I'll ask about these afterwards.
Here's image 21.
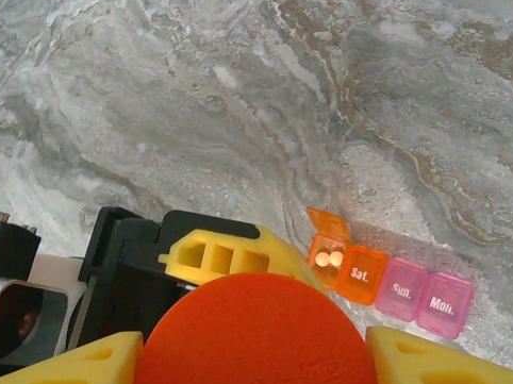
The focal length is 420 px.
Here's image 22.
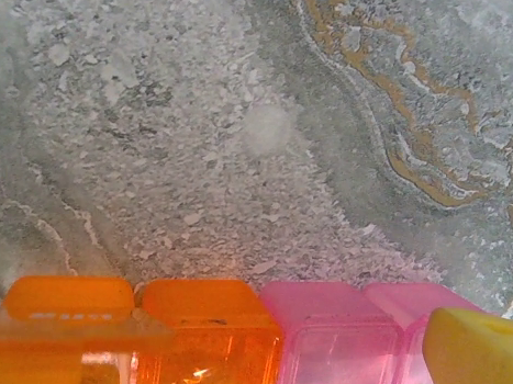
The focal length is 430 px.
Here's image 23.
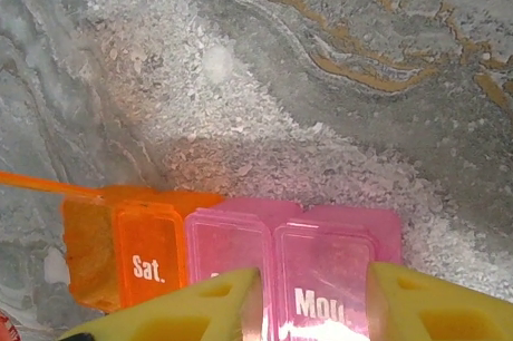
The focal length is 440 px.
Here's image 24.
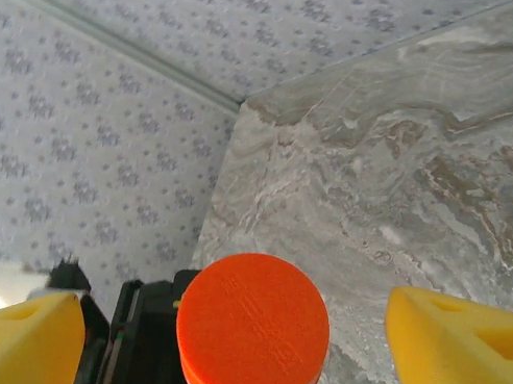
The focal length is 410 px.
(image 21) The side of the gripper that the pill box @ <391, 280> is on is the right.
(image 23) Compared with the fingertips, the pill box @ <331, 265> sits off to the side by 0.004 m right.
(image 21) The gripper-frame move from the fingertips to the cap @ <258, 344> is 0.001 m right, 0.010 m up and 0.008 m back.
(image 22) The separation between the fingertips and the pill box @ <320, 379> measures 0.024 m.
